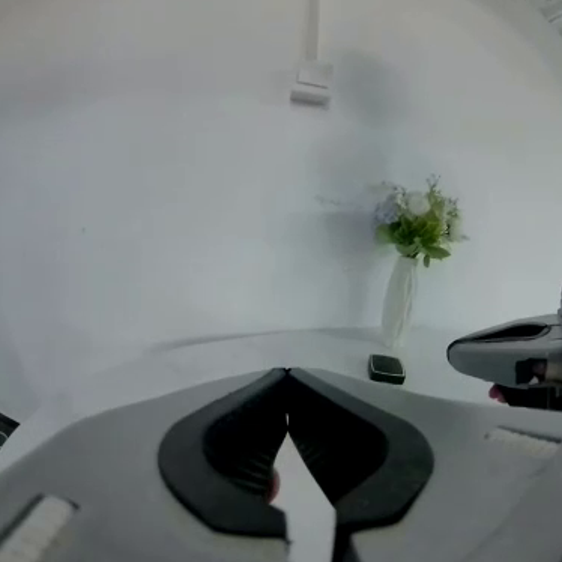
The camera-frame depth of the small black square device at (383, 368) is 37.3 cm.
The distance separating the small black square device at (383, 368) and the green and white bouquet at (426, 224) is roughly 28.9 cm.
